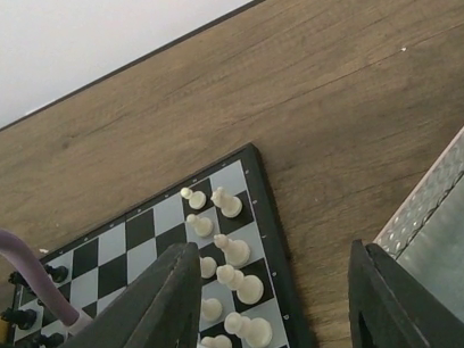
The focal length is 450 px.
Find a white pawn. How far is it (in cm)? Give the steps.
Pixel: (237, 250)
Opposite edges: (216, 246), (249, 257)
Apparent size = √((249 − 216)² + (257 − 246)²) = 35 px
Real size ≈ 2.7 cm
Depth = focal length × real size / apparent size = 450 × 2.7 / 35 = 34.7 cm
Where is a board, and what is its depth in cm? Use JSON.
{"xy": [110, 256], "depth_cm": 40.4}
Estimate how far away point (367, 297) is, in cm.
7.8
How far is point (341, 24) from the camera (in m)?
0.460
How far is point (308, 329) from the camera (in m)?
0.292
